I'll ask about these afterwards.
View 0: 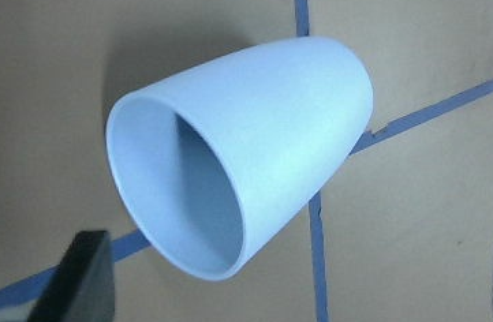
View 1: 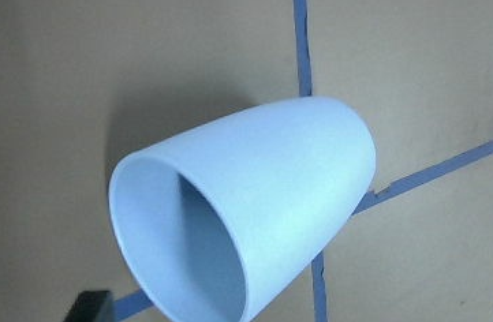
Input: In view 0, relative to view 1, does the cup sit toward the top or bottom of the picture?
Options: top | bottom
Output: top
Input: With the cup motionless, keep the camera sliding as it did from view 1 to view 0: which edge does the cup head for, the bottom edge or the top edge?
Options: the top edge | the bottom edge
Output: the top edge
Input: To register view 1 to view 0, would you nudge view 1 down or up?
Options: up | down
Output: up
